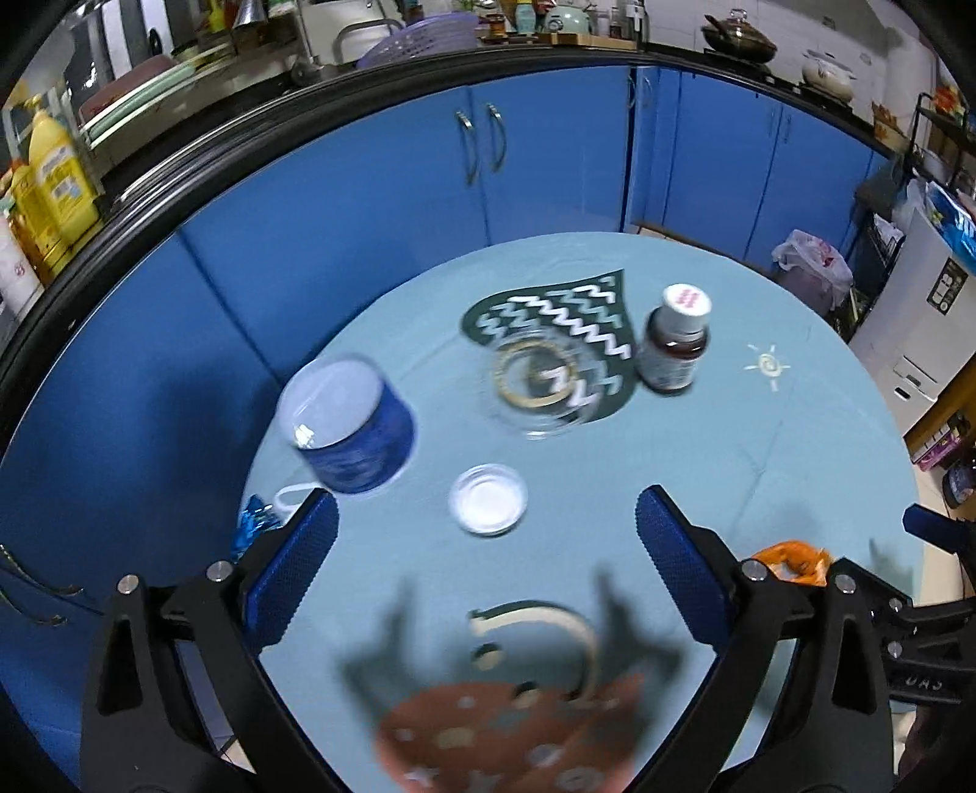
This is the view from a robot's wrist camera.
1. A robot computes the horizontal offset from the blue cup to the white lid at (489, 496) in image pixels, with x increasing rightward. Is that offset negative or positive? Return JSON.
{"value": "positive"}
2. Placing a thin print of this photo face down on a lightbox and looking down through the paper, which side would the blue cup appear on: left or right? Return JSON.
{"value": "right"}
3. After a 90-degree clockwise rotation of the image, is the bottle at (676, 334) positioned below or above the white lid? Return JSON.
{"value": "below"}
4. If I flick the bottle at (676, 334) sideways toward whichever left-or-right border of the image is farthest, does it go right or left? Return JSON.
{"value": "left"}
5. If the photo is rotated 90 degrees clockwise, which ends up farther right: the bottle at (676, 334) or the white lid? Return JSON.
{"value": "the bottle"}
